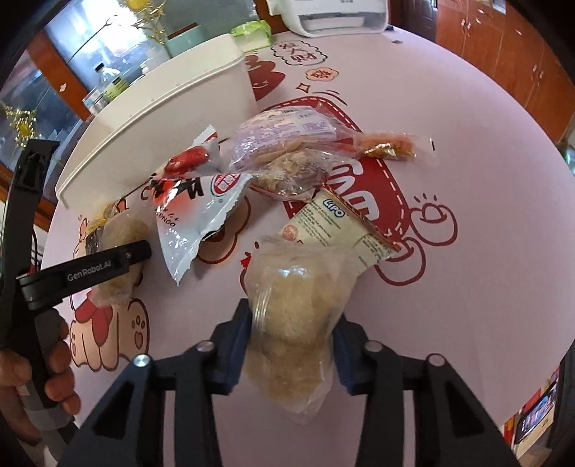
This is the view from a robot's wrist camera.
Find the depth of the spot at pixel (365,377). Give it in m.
Approx. 0.064 m.

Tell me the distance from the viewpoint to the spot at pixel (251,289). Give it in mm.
Approx. 110 mm.

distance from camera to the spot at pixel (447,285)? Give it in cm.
Approx. 12.2 cm.

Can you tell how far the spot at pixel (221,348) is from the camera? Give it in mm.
Approx. 78 mm.

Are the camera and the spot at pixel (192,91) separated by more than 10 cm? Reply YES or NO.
YES.

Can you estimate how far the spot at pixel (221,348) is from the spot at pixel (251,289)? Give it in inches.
Approx. 1.5 in.

